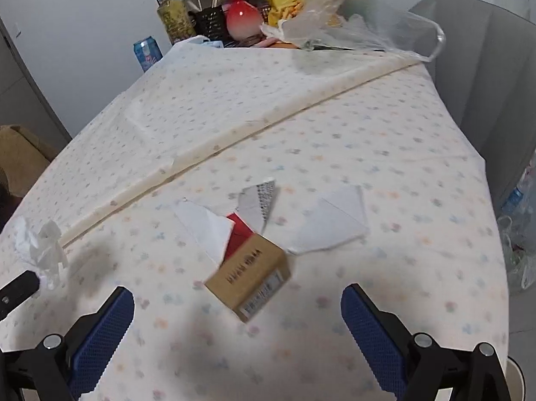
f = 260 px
<question>Consider the white paper @ 337,220. Is the small brown cardboard box @ 256,270 to its right or its left in the image?
A. left
B. right</question>
<answer>A</answer>
<question>Would the small brown cardboard box @ 256,270 be narrow enough to fit between fingers spread 100 mm apart?
A. Yes
B. No</question>
<answer>A</answer>
